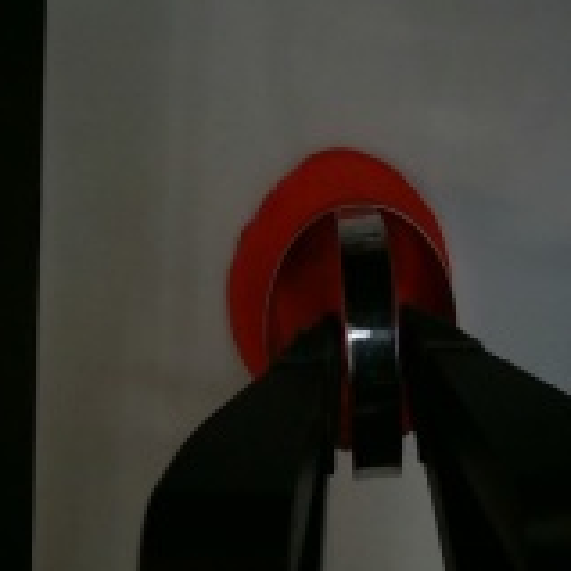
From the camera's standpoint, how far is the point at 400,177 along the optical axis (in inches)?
8.39

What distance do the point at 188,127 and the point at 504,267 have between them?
13.0 cm

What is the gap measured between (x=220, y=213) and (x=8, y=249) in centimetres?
8.4

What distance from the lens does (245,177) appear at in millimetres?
220

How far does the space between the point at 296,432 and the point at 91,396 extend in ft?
0.54

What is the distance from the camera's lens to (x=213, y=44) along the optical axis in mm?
217

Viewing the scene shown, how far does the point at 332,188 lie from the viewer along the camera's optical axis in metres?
0.21

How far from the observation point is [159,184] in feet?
0.73

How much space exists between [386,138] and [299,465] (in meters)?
0.15

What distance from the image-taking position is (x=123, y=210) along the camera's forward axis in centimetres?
22.4

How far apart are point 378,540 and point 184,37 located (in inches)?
6.59

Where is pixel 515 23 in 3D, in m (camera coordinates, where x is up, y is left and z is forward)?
(0.076, -0.089, 0.208)

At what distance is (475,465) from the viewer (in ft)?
0.28

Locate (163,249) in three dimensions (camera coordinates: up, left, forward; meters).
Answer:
(0.011, 0.047, 0.224)

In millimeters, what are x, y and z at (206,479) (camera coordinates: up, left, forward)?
(-20, 11, 79)

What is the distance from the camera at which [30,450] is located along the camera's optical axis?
23.5 centimetres

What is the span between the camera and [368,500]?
22.6 centimetres

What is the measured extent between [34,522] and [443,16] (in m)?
0.22
